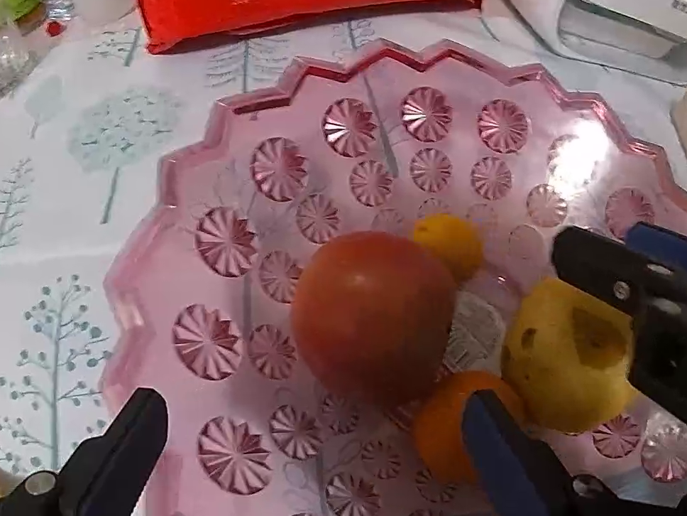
(1) Would shifting the red apple a little to the left in the picture bring it closer to the brown hollow there?
Solution: no
(2) Which edge of the photo, right or left, is the brown hollow farther from?
Solution: left
(3) With image rows numbered from the top starting at zero, is the row number of the small orange at pixel column 447, row 246 smaller than that of the brown hollow?
Solution: yes
(4) Which side of the photo is the small orange at pixel column 447, row 246 on, right or left?
Solution: right
(5) Starting a slow downward pan at the top of the picture, which would a viewer see before the other: the small orange at pixel column 447, row 246 or the brown hollow?
Solution: the small orange
